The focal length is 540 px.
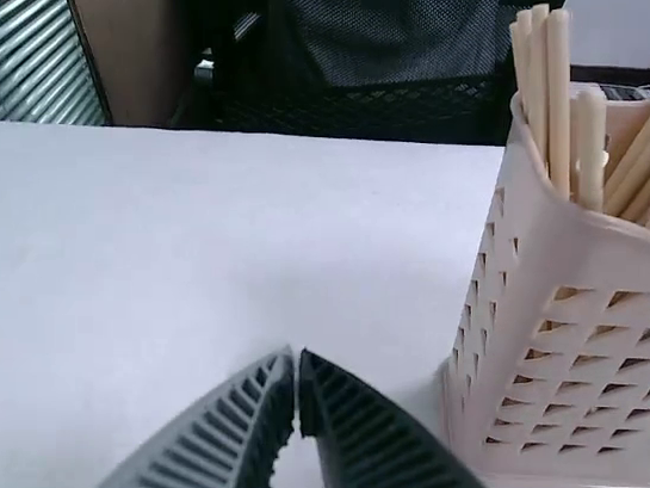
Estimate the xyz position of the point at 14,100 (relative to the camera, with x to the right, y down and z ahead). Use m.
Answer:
(-0.483, -0.223, 0.847)

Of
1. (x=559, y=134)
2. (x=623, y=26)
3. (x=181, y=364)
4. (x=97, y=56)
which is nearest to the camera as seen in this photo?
(x=559, y=134)

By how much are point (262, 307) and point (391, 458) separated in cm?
23.7

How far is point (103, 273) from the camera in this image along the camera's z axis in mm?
344

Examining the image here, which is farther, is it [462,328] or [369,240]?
[369,240]

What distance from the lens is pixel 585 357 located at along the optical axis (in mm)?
185

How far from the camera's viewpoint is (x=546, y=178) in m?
0.15

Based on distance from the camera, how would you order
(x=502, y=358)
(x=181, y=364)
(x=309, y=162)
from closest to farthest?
1. (x=502, y=358)
2. (x=181, y=364)
3. (x=309, y=162)

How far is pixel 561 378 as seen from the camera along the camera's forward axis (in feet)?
0.62

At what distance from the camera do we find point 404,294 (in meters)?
0.33

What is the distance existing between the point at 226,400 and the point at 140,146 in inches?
15.39

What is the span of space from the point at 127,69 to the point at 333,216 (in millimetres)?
840

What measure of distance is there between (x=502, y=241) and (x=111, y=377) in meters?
0.21

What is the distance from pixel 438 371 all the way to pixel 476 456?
2.18 inches

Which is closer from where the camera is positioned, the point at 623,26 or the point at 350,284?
the point at 350,284

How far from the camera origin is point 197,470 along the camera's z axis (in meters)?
0.09

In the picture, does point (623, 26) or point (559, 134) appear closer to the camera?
point (559, 134)

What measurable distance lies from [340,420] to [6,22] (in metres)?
0.93

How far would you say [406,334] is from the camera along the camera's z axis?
1.017ft

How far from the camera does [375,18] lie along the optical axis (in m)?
0.64

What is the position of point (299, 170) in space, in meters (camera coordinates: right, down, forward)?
(-0.020, -0.059, 0.434)

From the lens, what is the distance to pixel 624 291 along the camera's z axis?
15.7 cm

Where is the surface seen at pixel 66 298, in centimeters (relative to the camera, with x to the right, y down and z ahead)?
(-15.7, 3.3, 32.7)
